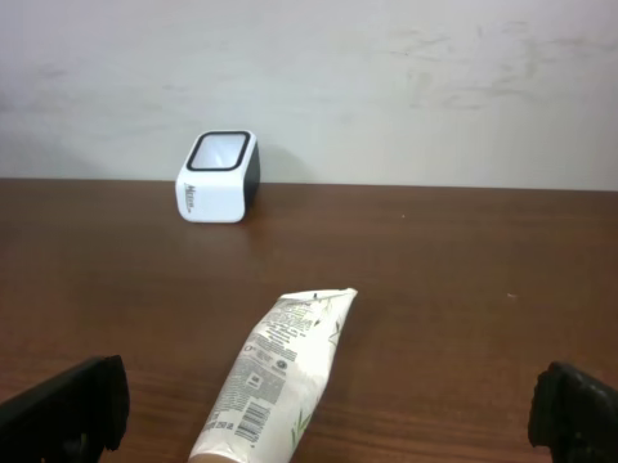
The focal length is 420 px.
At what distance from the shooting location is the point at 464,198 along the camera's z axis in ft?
1.870

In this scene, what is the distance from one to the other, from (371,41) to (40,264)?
484 mm

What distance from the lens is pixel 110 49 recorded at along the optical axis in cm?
61.1

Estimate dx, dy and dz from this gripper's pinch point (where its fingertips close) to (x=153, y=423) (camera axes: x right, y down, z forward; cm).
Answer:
(-11.0, 9.9, 19.7)

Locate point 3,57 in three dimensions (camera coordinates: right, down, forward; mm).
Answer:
(-469, -268, 652)

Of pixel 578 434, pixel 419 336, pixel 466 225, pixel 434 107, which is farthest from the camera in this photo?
pixel 434 107

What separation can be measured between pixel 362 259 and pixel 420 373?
0.165 m

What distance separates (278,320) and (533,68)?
0.445m

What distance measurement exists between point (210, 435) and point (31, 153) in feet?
2.310

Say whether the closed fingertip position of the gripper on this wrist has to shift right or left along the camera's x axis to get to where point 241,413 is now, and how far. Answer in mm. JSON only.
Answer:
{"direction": "left", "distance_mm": 41}

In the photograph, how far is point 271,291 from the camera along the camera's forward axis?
0.417 metres

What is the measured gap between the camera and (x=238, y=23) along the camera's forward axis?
0.557 metres

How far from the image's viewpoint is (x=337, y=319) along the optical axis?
1.091ft

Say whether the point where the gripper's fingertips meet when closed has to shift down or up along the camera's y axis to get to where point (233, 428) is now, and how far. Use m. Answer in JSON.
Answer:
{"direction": "down", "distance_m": 0.073}

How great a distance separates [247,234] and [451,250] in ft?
0.792

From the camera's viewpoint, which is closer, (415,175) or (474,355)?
(474,355)

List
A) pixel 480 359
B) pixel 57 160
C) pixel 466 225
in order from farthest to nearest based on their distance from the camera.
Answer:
pixel 57 160
pixel 466 225
pixel 480 359

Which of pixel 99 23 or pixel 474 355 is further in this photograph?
pixel 99 23

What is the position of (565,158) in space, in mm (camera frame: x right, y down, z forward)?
(349, -99, 551)

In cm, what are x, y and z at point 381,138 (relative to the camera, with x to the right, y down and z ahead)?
(10.4, -13.3, 59.2)

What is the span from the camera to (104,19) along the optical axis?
59.1 centimetres

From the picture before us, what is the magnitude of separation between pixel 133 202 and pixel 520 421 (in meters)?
0.565

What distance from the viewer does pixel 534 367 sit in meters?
0.308

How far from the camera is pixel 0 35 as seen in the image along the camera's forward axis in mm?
636

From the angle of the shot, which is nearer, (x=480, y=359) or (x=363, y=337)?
(x=480, y=359)

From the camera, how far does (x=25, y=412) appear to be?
0.227 feet

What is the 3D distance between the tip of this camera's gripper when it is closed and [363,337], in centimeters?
26.5
